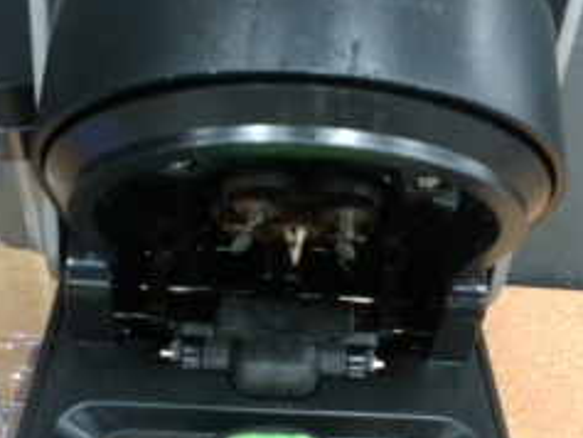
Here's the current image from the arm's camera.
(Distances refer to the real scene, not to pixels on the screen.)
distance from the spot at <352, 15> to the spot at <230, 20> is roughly 0.7 inches
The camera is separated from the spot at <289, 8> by 4.5 inches.
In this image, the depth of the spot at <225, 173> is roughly 6.0 inches.
